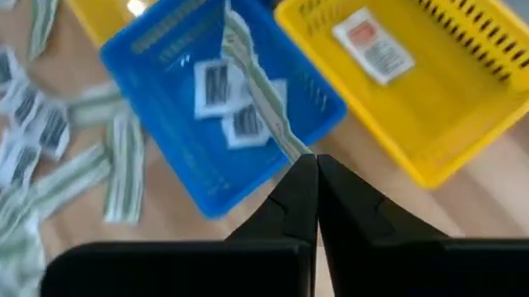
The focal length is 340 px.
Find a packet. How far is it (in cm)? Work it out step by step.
Pixel: (382, 56)
Endpoints: (347, 19), (398, 74)
Size in the image = √((398 - 347)² + (74 - 19)²) = 75 px
Physical size ≈ 6.1 cm
Distance from the camera = focal length · physical size / size in the image = 340 · 6.1 / 75 = 27.7 cm
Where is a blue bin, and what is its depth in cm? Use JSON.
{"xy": [170, 40], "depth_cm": 27.8}
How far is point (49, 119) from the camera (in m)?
0.305
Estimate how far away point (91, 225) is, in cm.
28.2
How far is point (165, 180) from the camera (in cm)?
28.1
